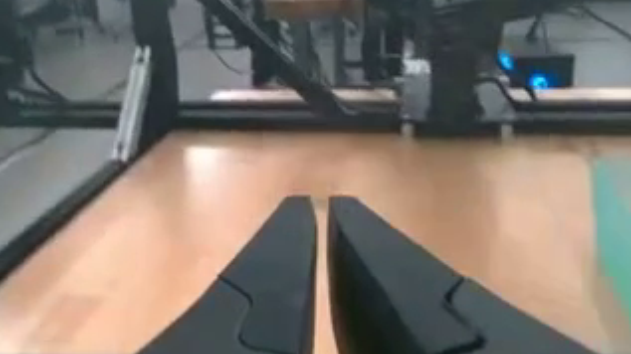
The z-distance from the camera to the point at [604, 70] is 3710mm.
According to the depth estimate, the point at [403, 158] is 669mm from the camera.
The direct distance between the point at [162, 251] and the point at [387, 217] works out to 187mm.
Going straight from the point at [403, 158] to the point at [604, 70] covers 3445mm.
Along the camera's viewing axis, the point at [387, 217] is 552mm out.
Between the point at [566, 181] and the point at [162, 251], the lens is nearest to the point at [162, 251].
